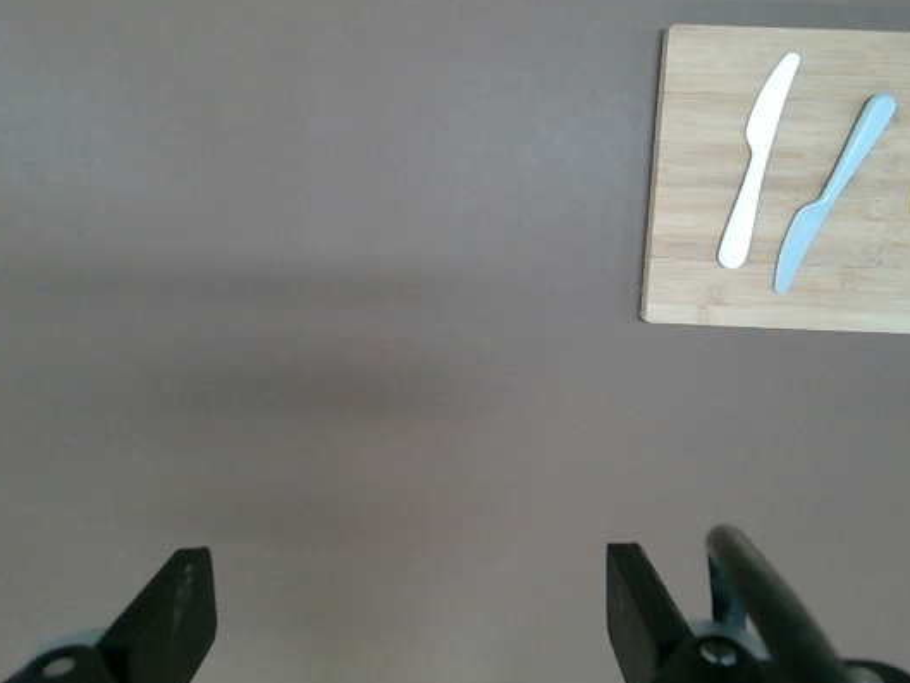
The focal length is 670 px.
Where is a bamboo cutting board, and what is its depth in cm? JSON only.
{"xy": [879, 274], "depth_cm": 54.8}
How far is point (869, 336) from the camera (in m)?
0.565
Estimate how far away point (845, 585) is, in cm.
60.2
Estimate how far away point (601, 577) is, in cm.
60.6
